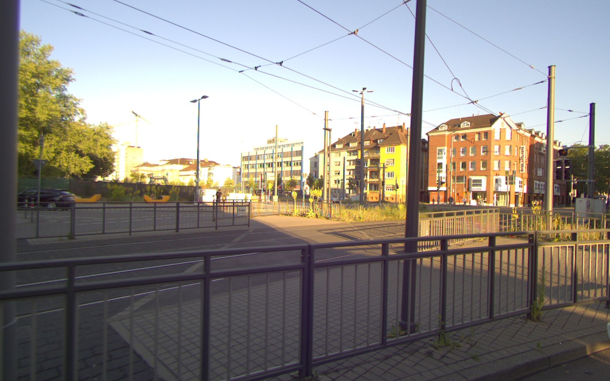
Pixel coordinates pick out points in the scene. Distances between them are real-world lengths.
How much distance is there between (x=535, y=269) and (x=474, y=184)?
254 ft

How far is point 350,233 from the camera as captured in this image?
11098 mm

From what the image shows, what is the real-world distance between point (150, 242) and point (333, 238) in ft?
16.2

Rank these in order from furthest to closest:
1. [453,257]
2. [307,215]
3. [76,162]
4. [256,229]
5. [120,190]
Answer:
1. [76,162]
2. [120,190]
3. [307,215]
4. [256,229]
5. [453,257]

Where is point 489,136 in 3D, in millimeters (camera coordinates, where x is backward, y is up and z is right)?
(-74524, 11472, 40888)

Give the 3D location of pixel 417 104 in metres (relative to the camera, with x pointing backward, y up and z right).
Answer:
(-3.03, 0.74, 1.02)

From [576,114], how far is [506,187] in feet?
208

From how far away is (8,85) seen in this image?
2.16 m

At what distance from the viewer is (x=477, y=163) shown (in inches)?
2995

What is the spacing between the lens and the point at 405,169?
3140 millimetres

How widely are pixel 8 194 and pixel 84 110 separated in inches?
2386

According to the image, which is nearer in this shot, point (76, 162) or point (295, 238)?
point (295, 238)

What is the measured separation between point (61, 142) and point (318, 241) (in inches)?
2113

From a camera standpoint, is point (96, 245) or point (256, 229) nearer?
point (96, 245)

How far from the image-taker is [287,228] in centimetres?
1211

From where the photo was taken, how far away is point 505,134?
245 feet

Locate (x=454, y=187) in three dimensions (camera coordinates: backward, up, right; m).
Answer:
(-79.30, 0.56, 35.23)

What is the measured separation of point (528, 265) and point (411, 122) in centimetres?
504

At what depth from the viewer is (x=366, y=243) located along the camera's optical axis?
29.3 feet

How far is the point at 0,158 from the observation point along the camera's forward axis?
209cm

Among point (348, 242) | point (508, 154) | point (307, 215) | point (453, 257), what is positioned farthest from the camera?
point (508, 154)

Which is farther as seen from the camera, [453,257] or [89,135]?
[89,135]

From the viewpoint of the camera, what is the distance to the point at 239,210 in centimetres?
1247
